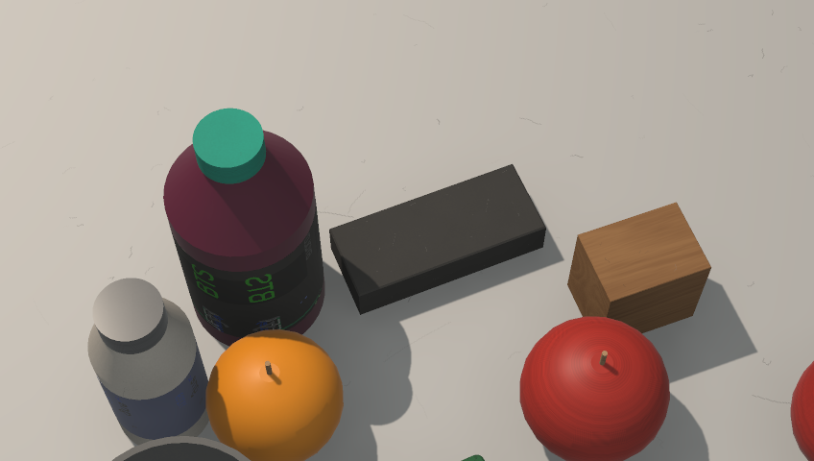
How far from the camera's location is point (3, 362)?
0.717 m

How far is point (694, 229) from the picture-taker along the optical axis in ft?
2.470

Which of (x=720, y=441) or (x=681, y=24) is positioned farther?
(x=681, y=24)

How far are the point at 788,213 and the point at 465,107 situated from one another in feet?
0.594

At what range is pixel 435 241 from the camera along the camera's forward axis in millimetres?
724

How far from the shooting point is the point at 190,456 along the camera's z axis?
0.610 meters

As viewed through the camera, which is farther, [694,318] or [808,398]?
[694,318]

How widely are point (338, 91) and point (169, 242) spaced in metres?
0.127

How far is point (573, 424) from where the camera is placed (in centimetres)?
64.4

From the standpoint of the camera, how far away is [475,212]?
732mm

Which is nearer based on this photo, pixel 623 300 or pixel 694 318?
pixel 623 300

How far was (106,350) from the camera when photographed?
0.622 meters

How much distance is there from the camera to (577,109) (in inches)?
31.10

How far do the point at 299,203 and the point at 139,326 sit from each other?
8.9cm

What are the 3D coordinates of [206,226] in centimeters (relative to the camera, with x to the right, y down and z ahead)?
(-8.7, -0.2, 62.9)

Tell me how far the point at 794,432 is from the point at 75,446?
1.115ft

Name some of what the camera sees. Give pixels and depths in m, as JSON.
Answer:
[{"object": "bottle", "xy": [148, 362], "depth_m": 0.622}]

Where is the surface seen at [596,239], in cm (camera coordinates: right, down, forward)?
(9.0, 0.4, 69.0)
